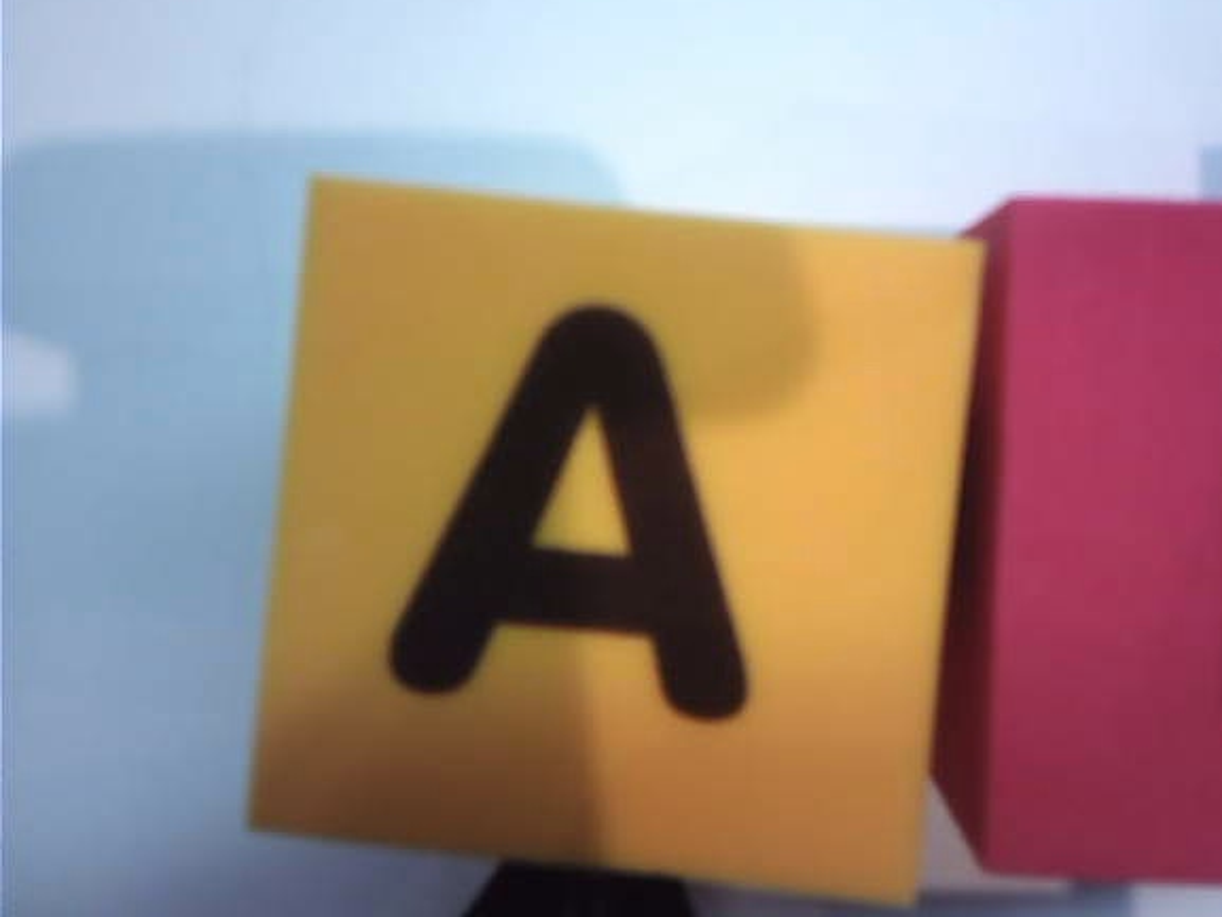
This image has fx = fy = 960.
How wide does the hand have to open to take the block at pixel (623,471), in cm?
5 cm

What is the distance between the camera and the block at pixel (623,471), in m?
0.07 m

